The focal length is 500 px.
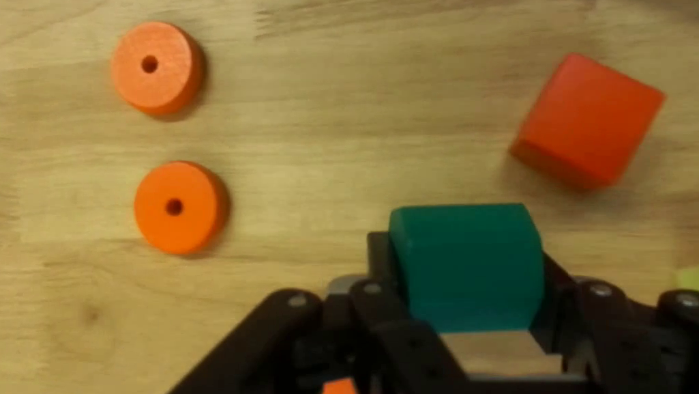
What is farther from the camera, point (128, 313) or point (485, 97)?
point (128, 313)

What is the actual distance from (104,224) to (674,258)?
222 millimetres

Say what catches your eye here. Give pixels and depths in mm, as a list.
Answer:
- green block [468, 266]: 138 mm

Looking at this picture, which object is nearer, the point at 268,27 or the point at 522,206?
the point at 522,206

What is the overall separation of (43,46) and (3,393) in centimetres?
15.2

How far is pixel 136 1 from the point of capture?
215mm

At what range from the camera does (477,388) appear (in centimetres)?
8.8

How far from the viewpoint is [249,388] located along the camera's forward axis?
0.090 meters

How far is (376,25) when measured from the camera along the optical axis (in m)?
0.197

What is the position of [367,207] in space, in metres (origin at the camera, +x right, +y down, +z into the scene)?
(0.007, 0.004, 0.194)

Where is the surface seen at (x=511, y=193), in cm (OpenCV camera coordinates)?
(6.0, -0.1, 18.5)

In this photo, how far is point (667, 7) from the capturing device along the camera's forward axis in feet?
0.587

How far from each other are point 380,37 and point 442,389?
148mm

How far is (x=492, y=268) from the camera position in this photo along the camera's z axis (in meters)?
0.137

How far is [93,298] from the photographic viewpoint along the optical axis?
0.698ft

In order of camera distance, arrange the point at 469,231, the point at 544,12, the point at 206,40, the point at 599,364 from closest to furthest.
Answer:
1. the point at 599,364
2. the point at 469,231
3. the point at 544,12
4. the point at 206,40

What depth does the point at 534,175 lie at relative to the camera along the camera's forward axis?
0.184m

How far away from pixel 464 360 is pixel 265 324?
0.104m
